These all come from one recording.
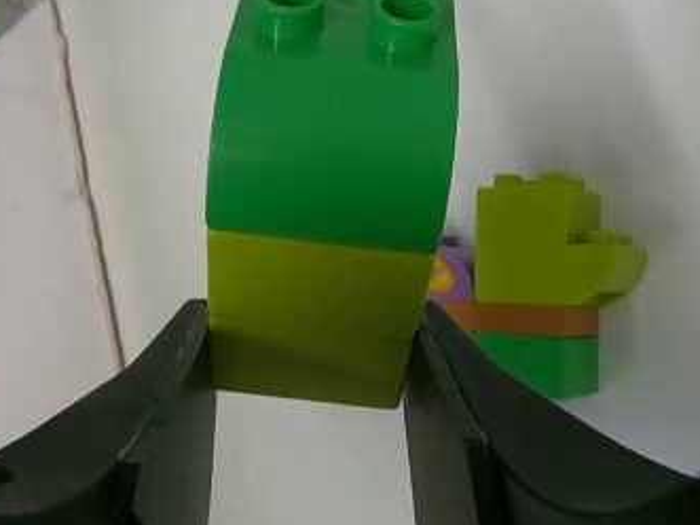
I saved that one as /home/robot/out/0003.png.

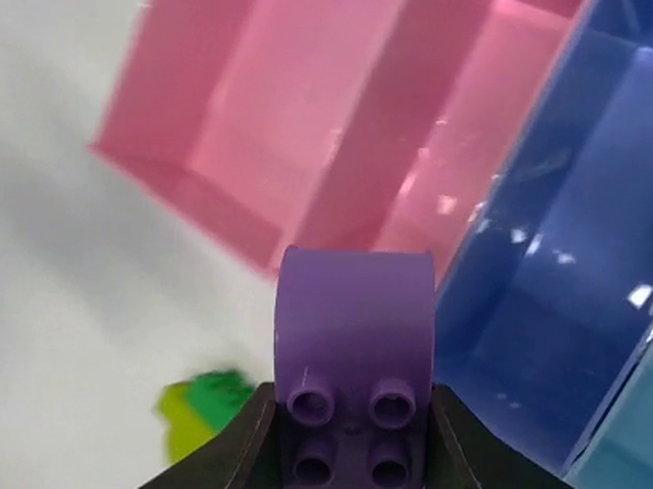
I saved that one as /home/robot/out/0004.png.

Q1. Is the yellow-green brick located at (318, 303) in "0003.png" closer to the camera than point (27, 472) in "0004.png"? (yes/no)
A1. Yes.

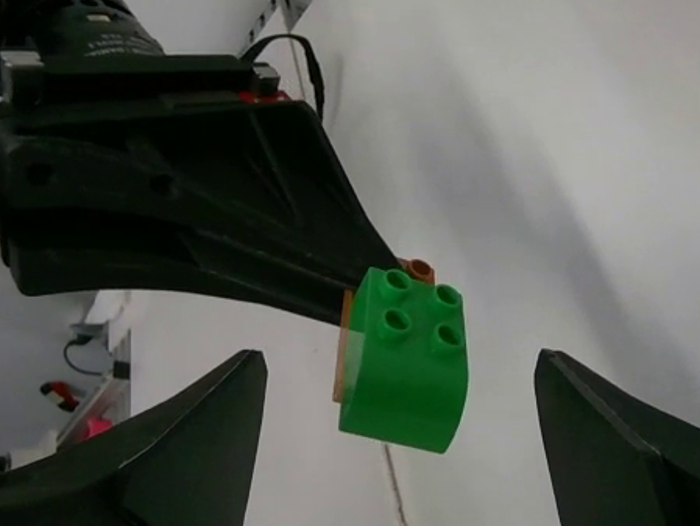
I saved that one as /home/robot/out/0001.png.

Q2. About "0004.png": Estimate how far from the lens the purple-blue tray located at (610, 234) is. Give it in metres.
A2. 0.269

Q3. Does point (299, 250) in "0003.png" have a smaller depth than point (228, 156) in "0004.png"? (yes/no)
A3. Yes.

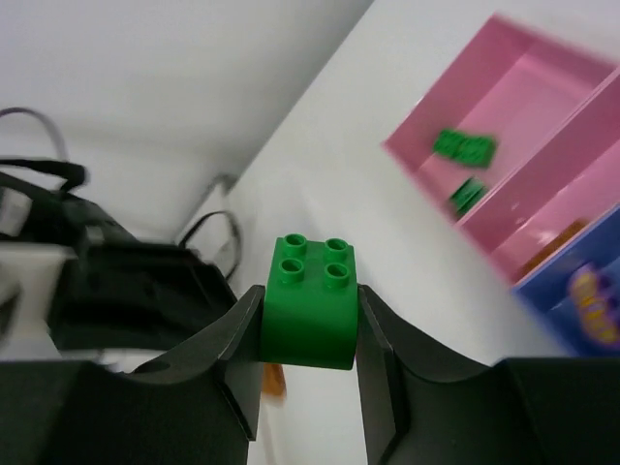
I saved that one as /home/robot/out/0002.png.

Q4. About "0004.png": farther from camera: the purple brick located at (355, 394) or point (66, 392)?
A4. point (66, 392)

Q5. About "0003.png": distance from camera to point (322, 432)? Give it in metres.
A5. 0.346

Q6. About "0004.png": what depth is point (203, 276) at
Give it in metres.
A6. 0.405

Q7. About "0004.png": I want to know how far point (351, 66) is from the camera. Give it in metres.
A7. 0.356

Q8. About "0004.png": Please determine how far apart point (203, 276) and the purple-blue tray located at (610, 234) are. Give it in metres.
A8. 0.246

